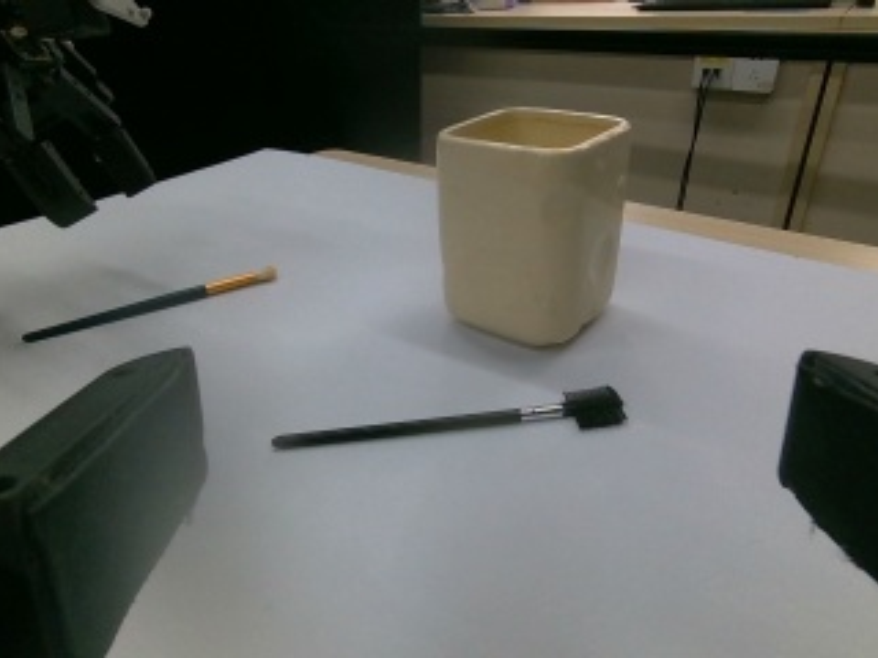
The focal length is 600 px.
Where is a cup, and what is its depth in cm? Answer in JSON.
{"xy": [530, 160], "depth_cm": 27.1}
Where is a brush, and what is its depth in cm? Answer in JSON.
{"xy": [591, 404], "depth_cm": 28.0}
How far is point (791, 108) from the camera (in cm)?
128.1
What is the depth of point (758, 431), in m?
0.26
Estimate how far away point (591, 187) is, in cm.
28.4
